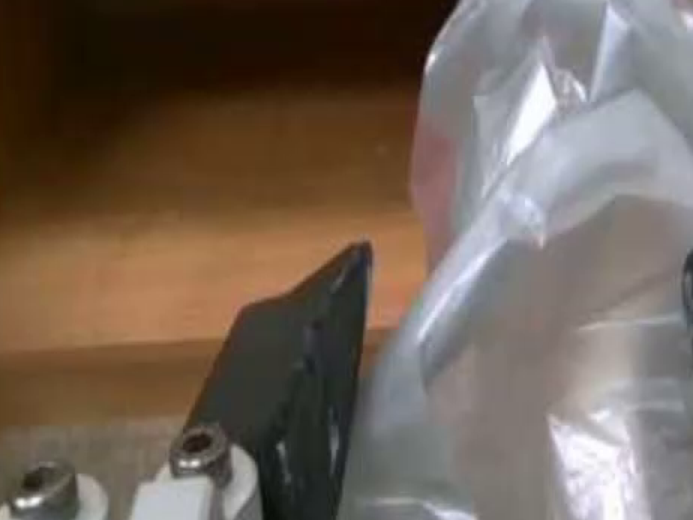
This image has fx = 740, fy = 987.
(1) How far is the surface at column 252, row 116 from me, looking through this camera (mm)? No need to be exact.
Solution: 559 mm.
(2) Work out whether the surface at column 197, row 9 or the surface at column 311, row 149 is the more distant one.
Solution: The surface at column 197, row 9.
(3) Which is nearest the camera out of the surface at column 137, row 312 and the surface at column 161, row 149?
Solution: The surface at column 137, row 312.
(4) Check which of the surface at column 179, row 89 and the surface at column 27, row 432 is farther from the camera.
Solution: The surface at column 179, row 89.
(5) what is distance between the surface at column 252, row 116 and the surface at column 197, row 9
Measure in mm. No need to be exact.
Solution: 140 mm.
